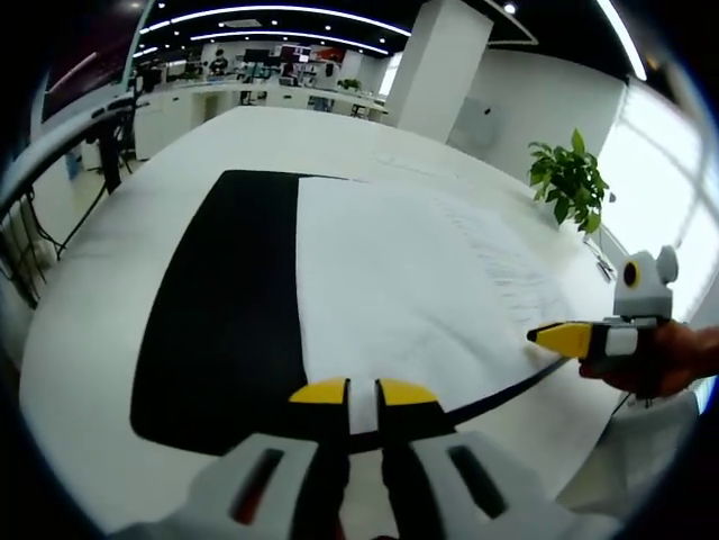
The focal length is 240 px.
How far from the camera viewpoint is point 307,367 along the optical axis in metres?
0.126

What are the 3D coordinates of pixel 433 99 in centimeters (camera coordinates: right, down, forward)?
(83.5, -201.6, 217.7)

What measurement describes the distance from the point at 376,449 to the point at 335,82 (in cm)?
473.5

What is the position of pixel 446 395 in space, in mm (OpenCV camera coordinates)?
(54, 80, 130)

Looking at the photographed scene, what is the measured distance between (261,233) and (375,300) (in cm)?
11.8

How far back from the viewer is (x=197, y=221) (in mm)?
187

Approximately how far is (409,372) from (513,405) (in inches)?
4.02

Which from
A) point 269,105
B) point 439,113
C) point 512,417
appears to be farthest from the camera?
point 439,113

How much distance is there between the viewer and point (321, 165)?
349mm

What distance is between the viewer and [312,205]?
25.2 cm

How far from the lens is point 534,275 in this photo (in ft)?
0.916

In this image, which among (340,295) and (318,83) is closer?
(340,295)

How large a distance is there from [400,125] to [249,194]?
2.750 m

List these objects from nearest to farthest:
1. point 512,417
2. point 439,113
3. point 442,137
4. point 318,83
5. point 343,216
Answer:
point 512,417 → point 343,216 → point 439,113 → point 442,137 → point 318,83

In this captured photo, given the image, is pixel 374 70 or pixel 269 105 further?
pixel 374 70

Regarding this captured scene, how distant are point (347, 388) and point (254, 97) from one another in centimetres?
631.0

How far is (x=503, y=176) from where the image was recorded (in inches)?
40.19

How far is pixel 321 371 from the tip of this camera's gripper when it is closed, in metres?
0.029

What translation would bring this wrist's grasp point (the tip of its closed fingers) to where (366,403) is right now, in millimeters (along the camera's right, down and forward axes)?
(-1, 16, 3)

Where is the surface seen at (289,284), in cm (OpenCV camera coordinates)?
(-5.4, 1.0, 16.8)

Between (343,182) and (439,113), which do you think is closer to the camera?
(343,182)

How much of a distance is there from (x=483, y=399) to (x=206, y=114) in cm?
311.2

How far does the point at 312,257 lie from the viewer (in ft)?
0.633

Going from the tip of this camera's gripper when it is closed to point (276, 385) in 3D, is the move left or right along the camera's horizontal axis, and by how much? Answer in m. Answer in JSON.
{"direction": "left", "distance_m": 0.051}

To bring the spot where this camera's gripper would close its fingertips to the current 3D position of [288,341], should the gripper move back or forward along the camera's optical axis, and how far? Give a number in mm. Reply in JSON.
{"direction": "forward", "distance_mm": 21}

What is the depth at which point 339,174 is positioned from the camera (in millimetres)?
338

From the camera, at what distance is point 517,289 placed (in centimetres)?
23.6
